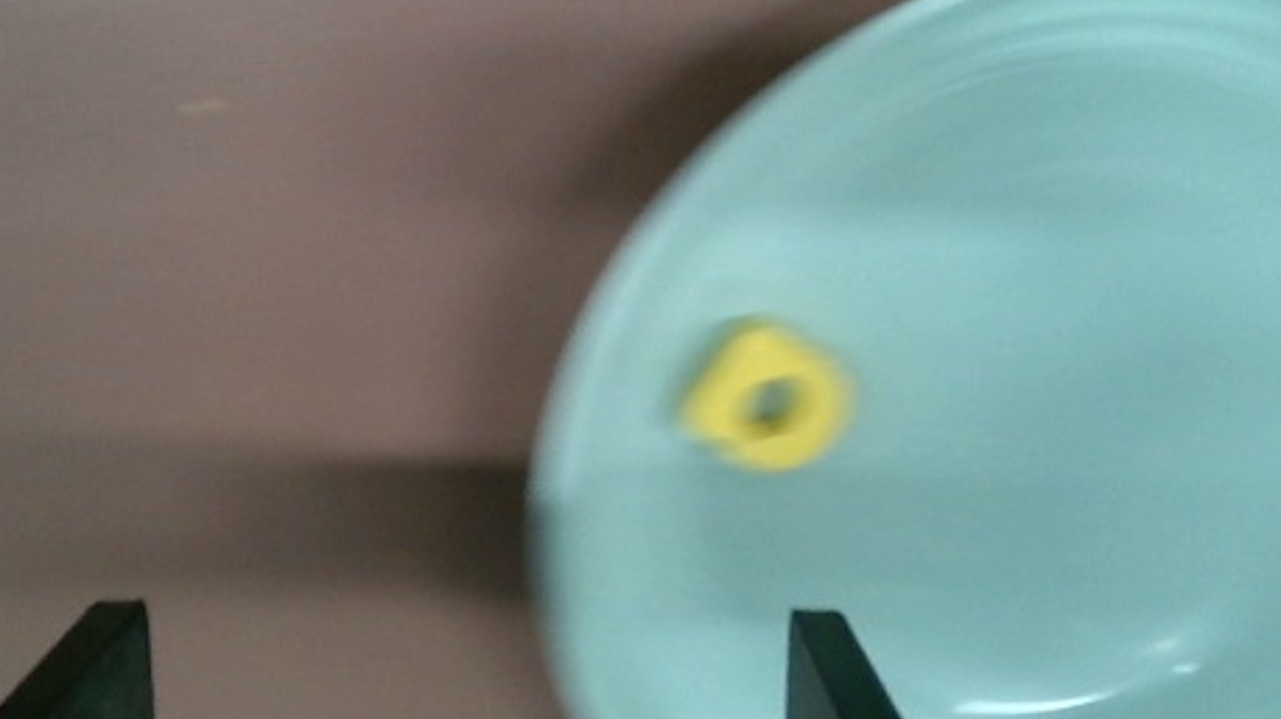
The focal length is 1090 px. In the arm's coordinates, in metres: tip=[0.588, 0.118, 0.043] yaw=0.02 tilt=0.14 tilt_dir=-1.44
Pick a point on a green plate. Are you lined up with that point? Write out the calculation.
Green plate: at (1103, 208)
Where the gripper would land: (487, 487)
Offset right in the image ≈ 0.110 m
Offset up in the image ≈ 0.056 m
Image right, in the arm's axes = (cos(yaw), sin(yaw)) = (cos(0.02), sin(0.02)) = (1.000, 0.020)
Image up, in the arm's axes = (-sin(yaw), cos(yaw)) = (-0.020, 1.000)
Move = offset right × image right + offset up × image up = 0.110 × (1.000, 0.020) + 0.056 × (-0.020, 1.000) = (0.109, 0.058) m
New position = tip + move = (0.588, 0.118) + (0.109, 0.058) = (0.697, 0.176) m
Length of the move = √(0.109² + 0.058²) = 0.123 m
Lined up (within 0.02 m)? 0.123 ≥ 0.02, so no
